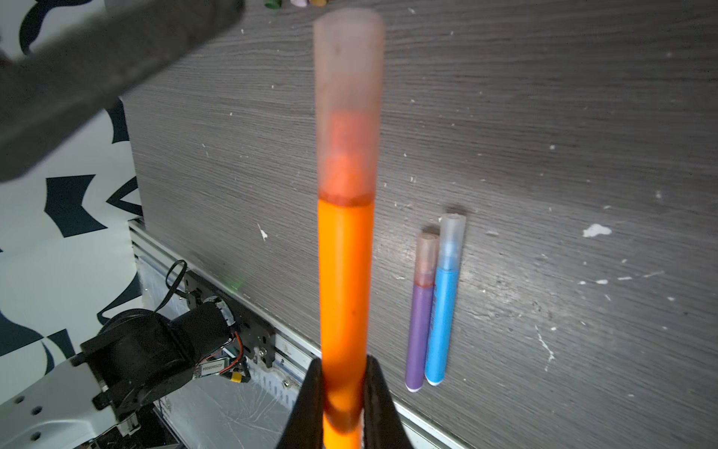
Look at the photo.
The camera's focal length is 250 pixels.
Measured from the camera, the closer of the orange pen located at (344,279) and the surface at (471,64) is the orange pen located at (344,279).
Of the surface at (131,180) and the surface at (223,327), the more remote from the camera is the surface at (131,180).
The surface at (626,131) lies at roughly 124 mm from the camera.
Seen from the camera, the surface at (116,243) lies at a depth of 520 mm.
